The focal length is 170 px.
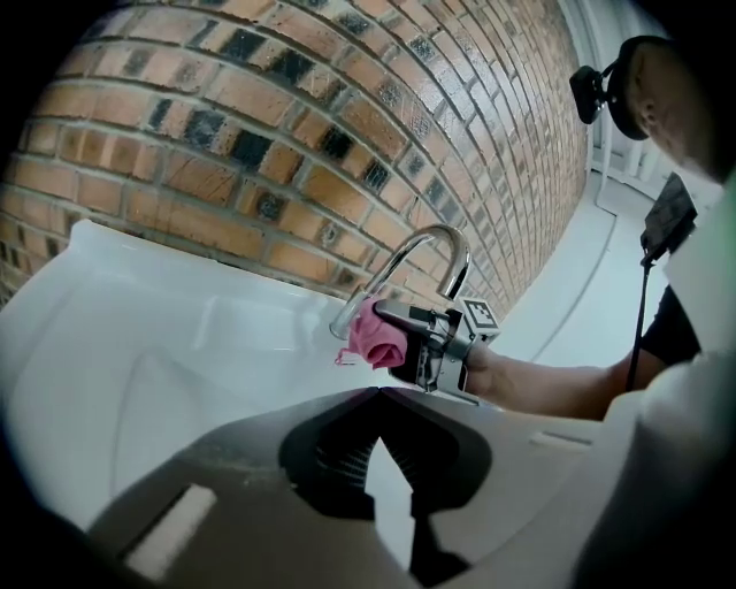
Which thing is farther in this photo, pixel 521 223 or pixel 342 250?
pixel 521 223

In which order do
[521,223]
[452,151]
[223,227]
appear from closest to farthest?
1. [223,227]
2. [452,151]
3. [521,223]

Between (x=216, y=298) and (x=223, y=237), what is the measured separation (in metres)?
0.091

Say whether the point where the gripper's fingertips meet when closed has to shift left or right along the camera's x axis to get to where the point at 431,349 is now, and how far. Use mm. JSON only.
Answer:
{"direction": "right", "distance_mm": 75}

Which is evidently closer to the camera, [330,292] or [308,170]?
[308,170]

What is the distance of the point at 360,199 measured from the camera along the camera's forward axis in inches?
10.32

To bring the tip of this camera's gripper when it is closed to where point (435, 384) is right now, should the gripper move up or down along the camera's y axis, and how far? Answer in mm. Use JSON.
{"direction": "down", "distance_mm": 56}

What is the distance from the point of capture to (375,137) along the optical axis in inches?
8.16

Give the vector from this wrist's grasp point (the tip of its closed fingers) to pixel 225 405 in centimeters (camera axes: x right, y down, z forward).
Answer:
(-17.3, 7.0, 3.4)

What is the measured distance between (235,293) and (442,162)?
43.2 centimetres

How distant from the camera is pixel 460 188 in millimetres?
322

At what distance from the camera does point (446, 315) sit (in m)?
0.235

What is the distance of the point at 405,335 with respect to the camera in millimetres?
234

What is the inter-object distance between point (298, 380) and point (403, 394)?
19.7cm

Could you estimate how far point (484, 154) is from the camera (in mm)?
288

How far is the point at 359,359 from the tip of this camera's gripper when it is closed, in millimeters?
233

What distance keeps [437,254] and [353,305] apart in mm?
263

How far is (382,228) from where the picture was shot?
31.2 centimetres

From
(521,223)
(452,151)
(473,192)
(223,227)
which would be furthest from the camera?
(521,223)

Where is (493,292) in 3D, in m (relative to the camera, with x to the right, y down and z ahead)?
(0.592, -0.022, 0.738)

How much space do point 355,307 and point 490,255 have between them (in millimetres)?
530

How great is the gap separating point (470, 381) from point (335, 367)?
213 mm

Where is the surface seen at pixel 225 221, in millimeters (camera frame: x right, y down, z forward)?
(-207, -108, 193)

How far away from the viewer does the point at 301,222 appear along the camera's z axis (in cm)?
24.6

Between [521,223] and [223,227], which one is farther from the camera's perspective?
[521,223]

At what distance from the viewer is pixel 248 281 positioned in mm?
247

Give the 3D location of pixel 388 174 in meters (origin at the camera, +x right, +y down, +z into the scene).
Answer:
(0.028, -0.205, 0.252)
